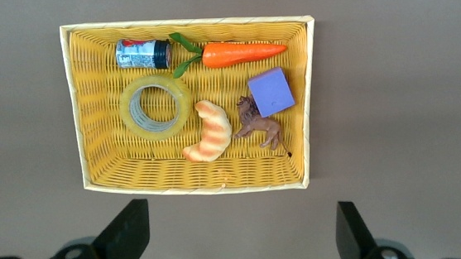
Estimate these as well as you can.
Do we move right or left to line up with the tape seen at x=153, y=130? Left.
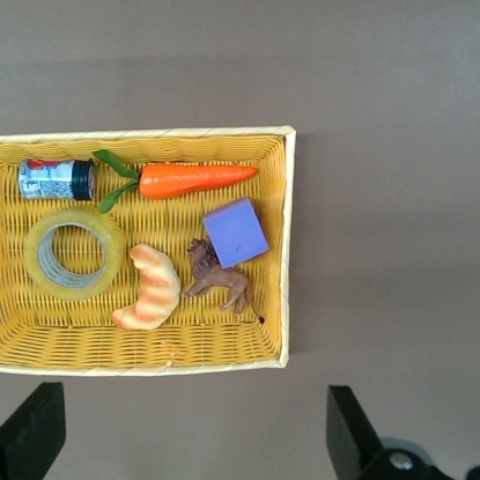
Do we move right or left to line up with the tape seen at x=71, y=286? Left.
